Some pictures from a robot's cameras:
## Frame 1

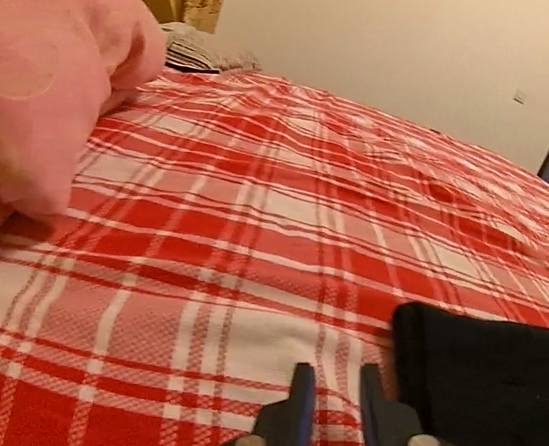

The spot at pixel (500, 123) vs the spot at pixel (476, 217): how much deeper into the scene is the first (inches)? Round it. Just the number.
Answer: 65
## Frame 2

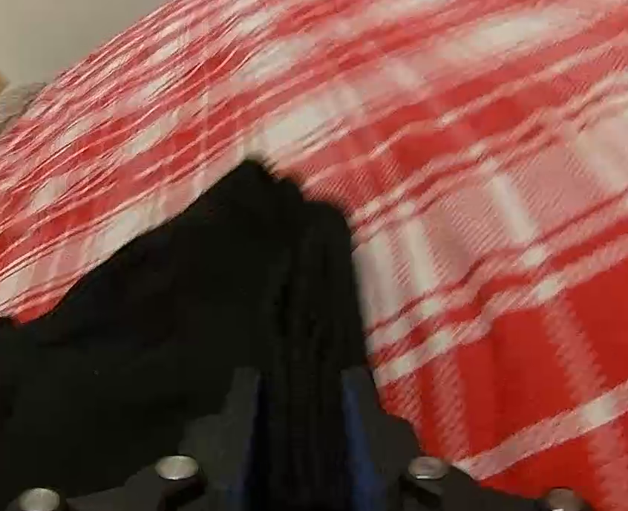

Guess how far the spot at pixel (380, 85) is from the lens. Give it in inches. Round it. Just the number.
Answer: 11
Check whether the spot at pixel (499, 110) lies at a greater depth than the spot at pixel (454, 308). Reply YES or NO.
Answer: YES.
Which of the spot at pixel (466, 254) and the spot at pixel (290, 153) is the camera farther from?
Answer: spot at pixel (290, 153)
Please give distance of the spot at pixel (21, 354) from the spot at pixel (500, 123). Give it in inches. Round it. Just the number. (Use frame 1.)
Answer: 105
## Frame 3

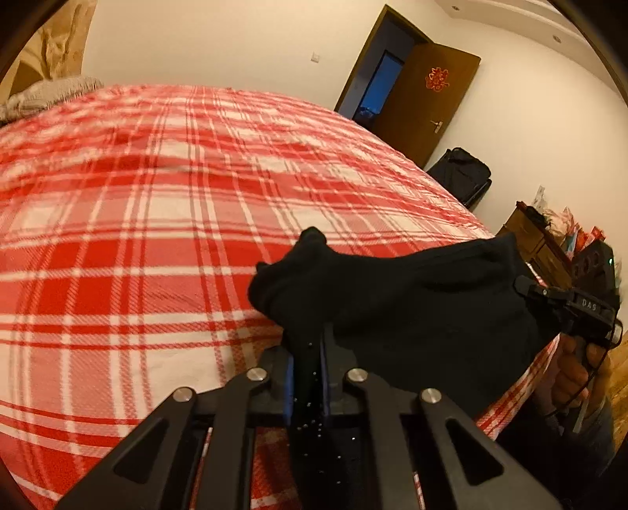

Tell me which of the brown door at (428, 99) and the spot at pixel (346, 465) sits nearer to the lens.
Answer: spot at pixel (346, 465)
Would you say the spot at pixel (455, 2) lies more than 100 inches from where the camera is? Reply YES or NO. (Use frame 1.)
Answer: NO.
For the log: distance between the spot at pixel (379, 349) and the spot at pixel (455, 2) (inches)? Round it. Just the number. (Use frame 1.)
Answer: 95
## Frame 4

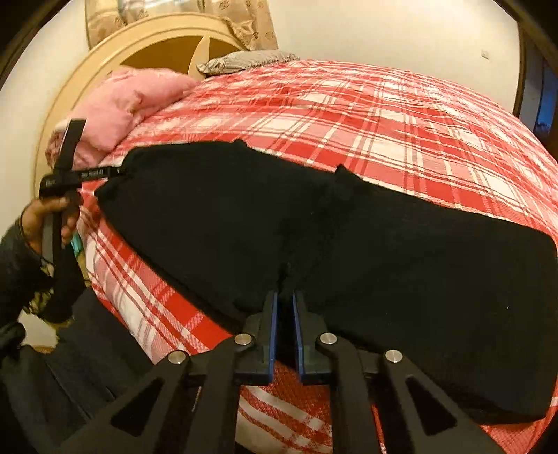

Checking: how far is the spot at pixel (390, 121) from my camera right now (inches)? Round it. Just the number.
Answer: 11
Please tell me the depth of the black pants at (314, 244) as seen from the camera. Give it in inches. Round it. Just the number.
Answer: 6
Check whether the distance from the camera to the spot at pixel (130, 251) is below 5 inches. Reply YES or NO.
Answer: NO.
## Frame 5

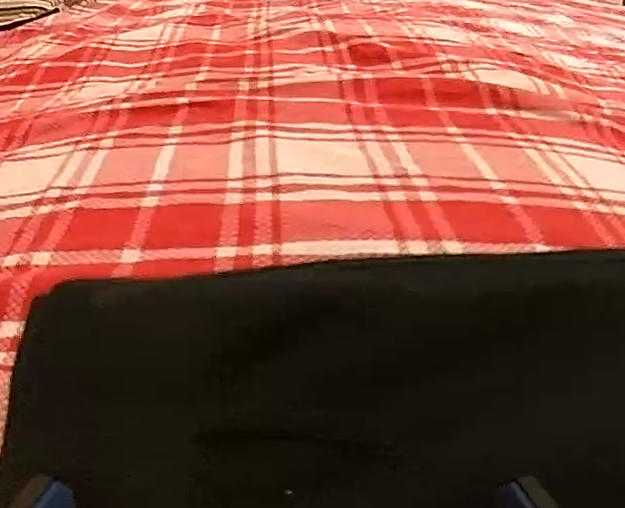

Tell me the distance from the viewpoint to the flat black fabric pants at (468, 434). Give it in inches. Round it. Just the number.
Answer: 5
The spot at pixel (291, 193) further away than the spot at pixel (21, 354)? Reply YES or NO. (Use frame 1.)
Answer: YES.
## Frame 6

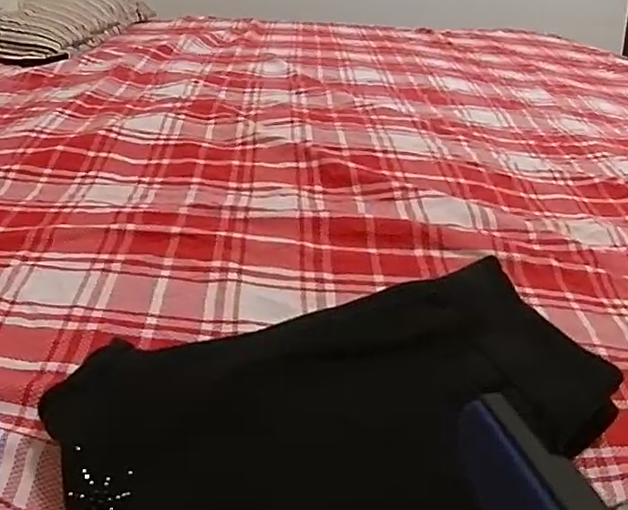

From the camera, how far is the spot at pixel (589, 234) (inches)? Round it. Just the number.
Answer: 21
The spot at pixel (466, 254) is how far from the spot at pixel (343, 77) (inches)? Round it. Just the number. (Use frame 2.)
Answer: 9
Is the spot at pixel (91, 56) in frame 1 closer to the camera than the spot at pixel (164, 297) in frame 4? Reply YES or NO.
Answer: NO.
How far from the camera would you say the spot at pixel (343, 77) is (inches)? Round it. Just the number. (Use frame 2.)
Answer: 13
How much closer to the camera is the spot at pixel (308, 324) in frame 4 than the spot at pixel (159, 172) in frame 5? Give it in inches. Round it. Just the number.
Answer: 6
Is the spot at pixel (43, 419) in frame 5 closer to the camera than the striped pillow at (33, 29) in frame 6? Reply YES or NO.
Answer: YES.
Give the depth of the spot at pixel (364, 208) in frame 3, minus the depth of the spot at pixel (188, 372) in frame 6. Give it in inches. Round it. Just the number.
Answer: 3
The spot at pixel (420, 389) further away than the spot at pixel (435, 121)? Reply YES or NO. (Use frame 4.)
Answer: NO.
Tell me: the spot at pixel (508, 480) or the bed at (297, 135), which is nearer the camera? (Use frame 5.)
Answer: spot at pixel (508, 480)
